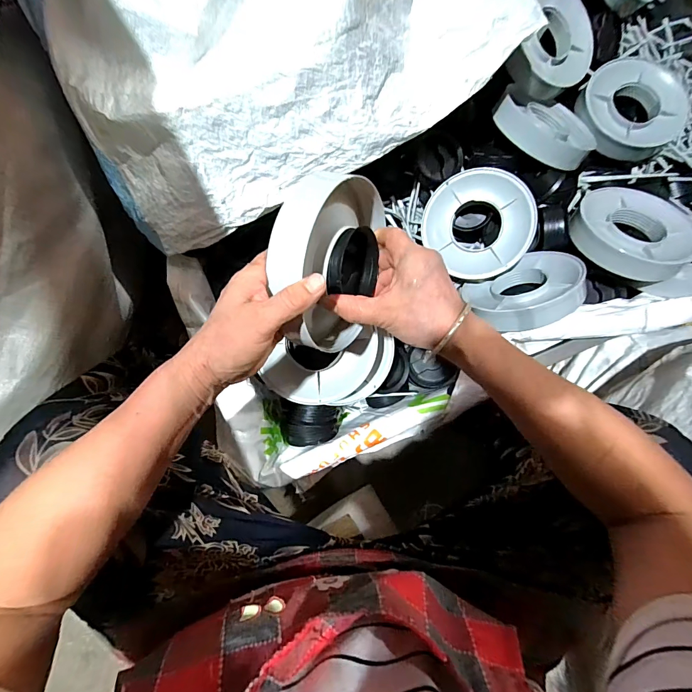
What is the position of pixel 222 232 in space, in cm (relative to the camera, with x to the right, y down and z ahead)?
(-14.7, -13.6, 43.7)

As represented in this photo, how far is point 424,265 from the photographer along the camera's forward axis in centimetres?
29.1

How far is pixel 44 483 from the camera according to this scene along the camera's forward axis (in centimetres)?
23.9

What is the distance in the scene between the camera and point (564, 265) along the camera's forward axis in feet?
1.639

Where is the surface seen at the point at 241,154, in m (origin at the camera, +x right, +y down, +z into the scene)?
(-0.114, -0.208, 0.397)

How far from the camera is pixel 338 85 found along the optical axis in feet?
1.269

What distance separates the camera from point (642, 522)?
0.803 ft

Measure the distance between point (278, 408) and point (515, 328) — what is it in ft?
1.146

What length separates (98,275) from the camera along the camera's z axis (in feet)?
1.597

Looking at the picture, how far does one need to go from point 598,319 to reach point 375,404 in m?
0.342

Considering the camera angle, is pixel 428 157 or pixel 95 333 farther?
pixel 428 157

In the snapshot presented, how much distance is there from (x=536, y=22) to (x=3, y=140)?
59.8 centimetres

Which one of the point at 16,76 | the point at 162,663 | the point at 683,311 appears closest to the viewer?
the point at 162,663

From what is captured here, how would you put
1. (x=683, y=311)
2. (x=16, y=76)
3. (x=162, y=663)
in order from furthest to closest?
1. (x=683, y=311)
2. (x=16, y=76)
3. (x=162, y=663)

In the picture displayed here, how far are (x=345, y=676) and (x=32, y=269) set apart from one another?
492mm

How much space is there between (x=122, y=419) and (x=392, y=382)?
395 mm

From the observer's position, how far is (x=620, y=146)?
1.910 ft

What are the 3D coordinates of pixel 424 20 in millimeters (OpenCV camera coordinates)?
(95, -391, 439)

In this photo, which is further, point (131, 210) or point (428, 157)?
point (428, 157)

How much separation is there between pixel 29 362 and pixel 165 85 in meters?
0.343

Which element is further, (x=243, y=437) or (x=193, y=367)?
(x=243, y=437)

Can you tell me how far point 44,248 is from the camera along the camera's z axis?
1.370 feet

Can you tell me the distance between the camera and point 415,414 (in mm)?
514
